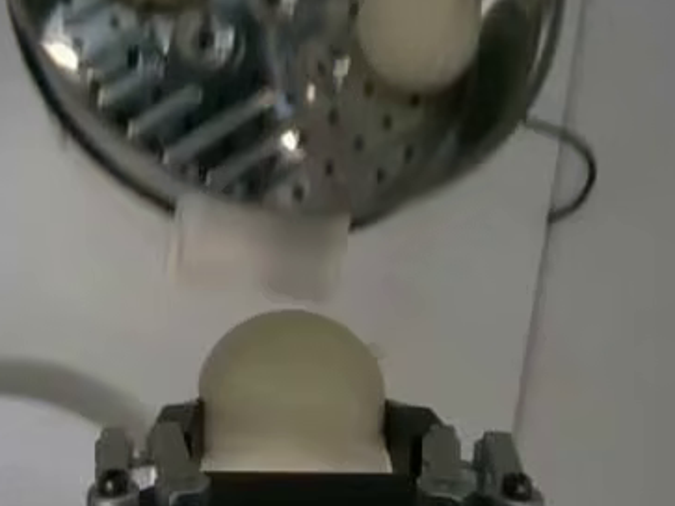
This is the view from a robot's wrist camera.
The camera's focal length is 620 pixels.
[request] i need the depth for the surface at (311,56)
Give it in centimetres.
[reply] 37.3 cm
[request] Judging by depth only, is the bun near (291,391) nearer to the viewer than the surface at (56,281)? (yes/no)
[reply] Yes
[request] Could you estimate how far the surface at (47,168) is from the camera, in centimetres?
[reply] 44.8 cm
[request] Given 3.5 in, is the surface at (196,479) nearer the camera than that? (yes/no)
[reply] No
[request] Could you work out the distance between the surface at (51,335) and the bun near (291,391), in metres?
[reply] 0.287 m
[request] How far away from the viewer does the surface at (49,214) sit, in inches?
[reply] 17.4 in
